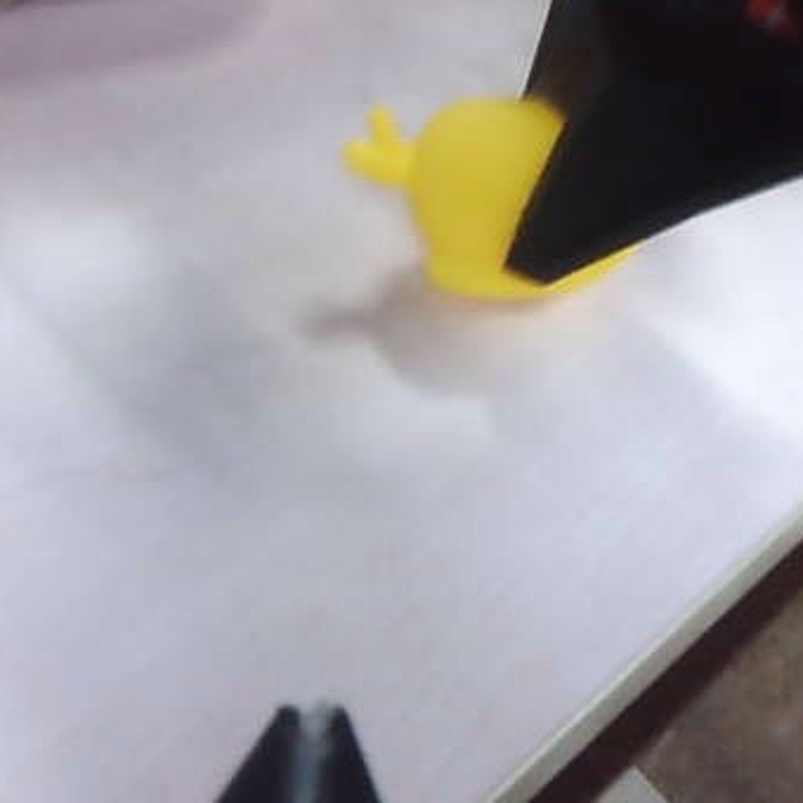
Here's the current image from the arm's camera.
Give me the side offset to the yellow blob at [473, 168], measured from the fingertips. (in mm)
right: 18

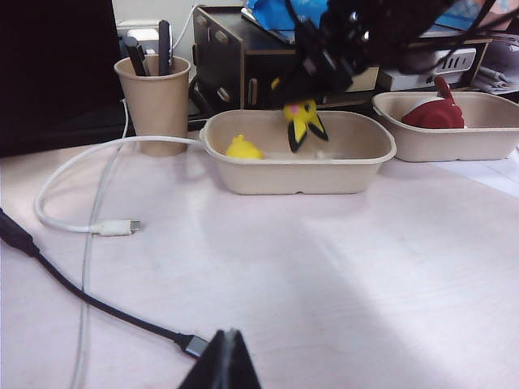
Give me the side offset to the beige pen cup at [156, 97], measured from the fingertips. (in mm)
left: 101

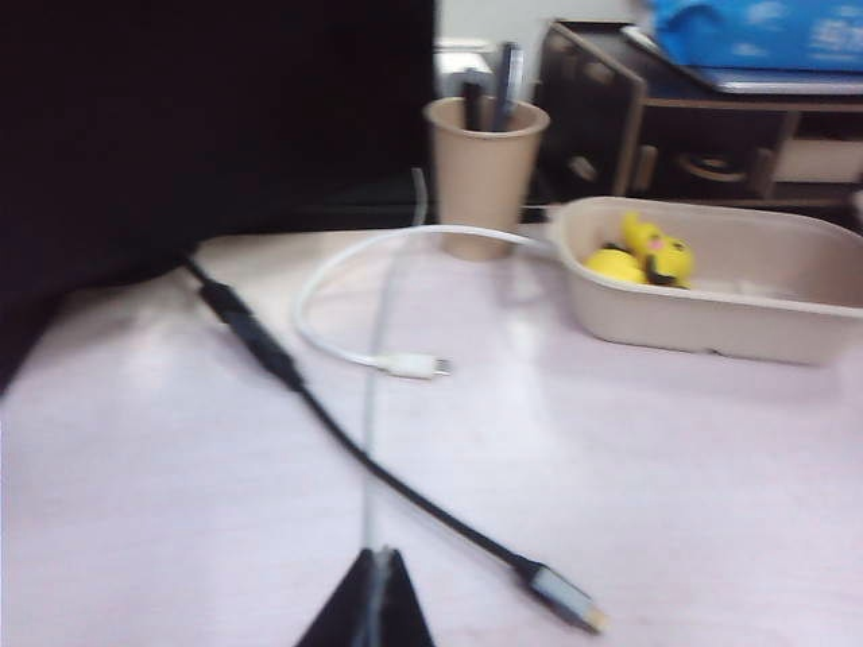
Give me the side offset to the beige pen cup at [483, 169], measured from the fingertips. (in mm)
right: 31

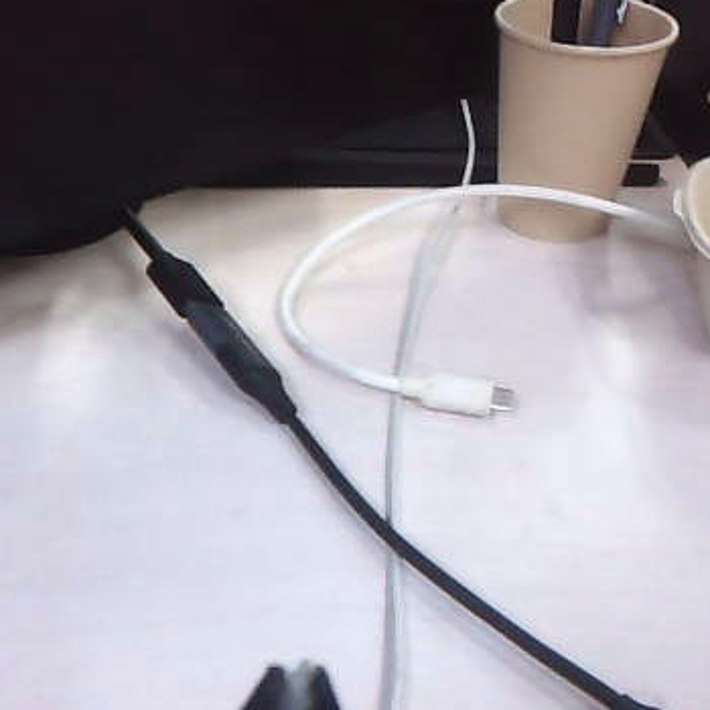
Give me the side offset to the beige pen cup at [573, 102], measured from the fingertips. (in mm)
right: 79

